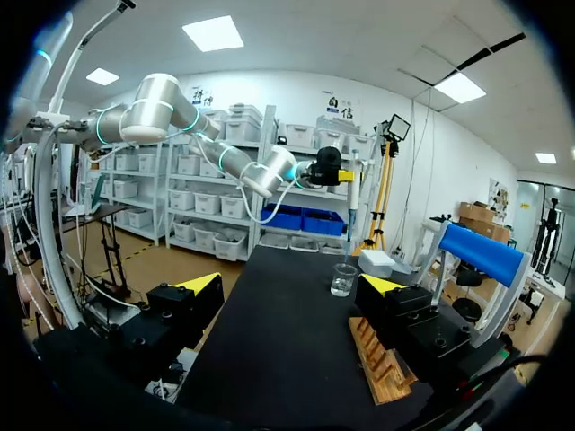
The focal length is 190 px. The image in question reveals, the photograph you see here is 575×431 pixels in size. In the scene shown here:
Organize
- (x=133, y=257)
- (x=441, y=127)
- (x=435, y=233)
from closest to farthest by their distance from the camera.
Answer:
(x=133, y=257)
(x=435, y=233)
(x=441, y=127)

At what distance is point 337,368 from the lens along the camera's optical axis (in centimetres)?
24.8

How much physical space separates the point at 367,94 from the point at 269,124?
5.160ft

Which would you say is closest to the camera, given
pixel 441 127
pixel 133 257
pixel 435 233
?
pixel 133 257

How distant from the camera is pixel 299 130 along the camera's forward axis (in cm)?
178.0

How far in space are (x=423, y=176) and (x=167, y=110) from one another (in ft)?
10.125

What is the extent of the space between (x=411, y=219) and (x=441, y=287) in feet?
8.139

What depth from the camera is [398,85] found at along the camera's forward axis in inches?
76.17

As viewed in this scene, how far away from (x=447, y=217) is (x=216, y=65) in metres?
3.876

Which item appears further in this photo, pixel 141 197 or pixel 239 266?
pixel 141 197

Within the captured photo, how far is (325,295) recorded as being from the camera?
496 mm

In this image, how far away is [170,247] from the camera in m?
2.104

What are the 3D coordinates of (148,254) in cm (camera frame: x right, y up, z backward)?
(-173.7, -54.2, -178.0)

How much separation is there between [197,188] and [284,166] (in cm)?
217.2

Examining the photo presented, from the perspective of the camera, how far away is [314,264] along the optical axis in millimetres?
698

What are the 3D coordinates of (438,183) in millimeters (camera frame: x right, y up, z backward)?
(2383, 427, -2365)

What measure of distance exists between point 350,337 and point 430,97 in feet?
10.395

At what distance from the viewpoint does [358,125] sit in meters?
2.269

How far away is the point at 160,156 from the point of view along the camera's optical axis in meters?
2.062

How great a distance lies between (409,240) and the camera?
2.529 meters

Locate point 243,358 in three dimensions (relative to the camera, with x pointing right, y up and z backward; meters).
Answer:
(-0.085, -0.265, -0.253)

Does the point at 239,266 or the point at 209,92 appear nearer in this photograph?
the point at 239,266

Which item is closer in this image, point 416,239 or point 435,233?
point 435,233
